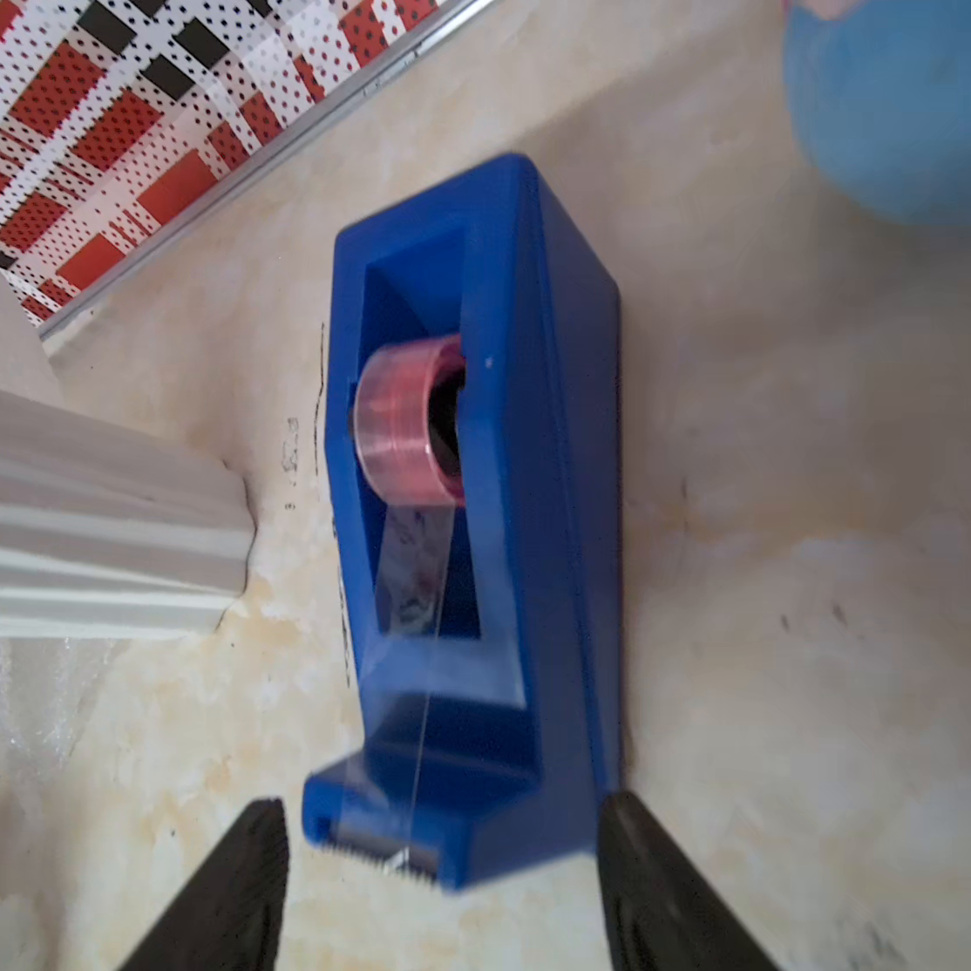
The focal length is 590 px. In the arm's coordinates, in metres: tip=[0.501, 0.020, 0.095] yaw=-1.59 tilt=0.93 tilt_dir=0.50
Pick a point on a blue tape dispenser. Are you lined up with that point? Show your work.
Blue tape dispenser: pixel (533, 508)
Spot straight below the gripper: (494, 831)
Error right in the picture ≈ 0.010 m
Error up in the picture ≈ 0.059 m
Picture right, in the arm's axes = (cos(yaw), sin(yaw)) = (cos(-1.59), sin(-1.59)) = (-0.019, -1.000)
Picture up, in the arm's axes = (-sin(yaw), cos(yaw)) = (1.000, -0.019)
Move = error right * picture right + error up * picture up = 0.010 * (-0.019, -1.000) + 0.059 * (1.000, -0.019) = (0.059, -0.011) m
Goal = tip + move = (0.501, 0.020) + (0.059, -0.011) = (0.560, 0.009) m
Length of the move = sqrt(0.059^2 + (-0.011)^2) = 0.060 m
Lined up (within 0.02 m)? 0.060 >= 0.02, so no
